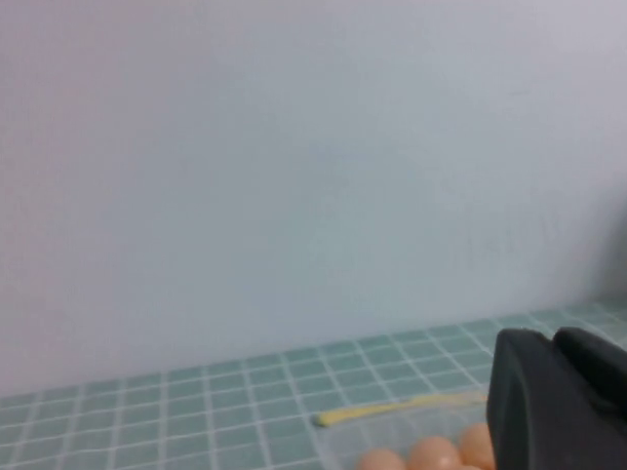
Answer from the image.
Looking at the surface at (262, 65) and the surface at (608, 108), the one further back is the surface at (608, 108).
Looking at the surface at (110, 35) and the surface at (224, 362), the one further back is the surface at (224, 362).
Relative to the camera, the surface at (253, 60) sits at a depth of 62 cm.
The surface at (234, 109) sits 63 cm from the camera.
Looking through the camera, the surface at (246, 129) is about 63 cm away.
